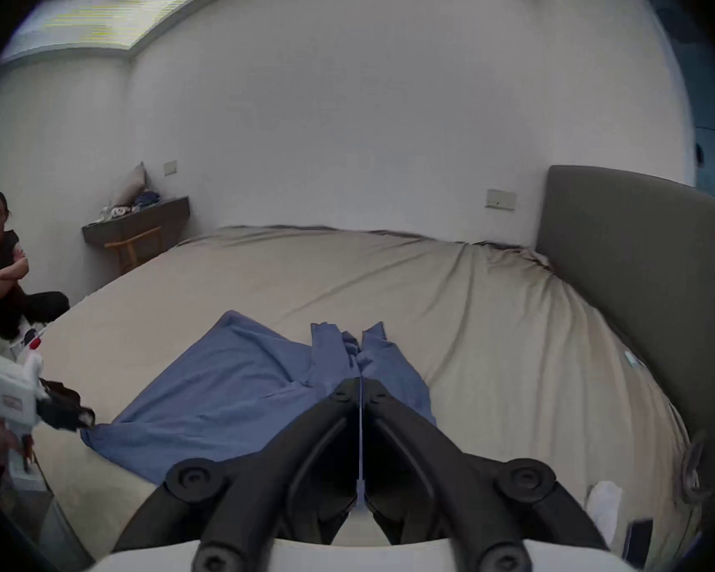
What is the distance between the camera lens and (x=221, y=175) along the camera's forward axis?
4.160 feet

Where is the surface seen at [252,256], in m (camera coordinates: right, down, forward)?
(-0.432, -0.120, 0.917)

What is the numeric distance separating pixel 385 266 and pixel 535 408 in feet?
2.12

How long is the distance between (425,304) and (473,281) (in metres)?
0.26

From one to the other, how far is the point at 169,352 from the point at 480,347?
2.262ft

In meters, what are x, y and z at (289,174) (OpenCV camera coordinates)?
(-0.379, -0.622, 1.202)

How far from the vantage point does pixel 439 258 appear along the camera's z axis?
0.93 meters

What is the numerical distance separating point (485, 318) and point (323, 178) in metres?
1.05

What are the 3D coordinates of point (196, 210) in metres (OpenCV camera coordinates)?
(-1.166, -0.543, 1.415)

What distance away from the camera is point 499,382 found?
0.37m

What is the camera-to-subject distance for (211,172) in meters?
1.27

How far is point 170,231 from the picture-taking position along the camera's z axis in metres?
1.35

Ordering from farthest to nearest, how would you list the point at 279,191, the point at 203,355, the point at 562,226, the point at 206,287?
the point at 279,191, the point at 562,226, the point at 206,287, the point at 203,355

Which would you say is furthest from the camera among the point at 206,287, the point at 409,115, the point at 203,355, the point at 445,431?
the point at 409,115

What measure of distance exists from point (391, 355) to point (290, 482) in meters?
0.37

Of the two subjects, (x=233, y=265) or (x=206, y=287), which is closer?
(x=206, y=287)

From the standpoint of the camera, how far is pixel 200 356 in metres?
0.42

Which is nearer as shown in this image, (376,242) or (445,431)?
(445,431)

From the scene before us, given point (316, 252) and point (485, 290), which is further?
point (316, 252)

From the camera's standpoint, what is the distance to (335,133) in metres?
1.06

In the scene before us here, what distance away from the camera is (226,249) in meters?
1.00

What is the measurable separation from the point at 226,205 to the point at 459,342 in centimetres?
153.8

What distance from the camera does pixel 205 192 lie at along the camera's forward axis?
1.34 m
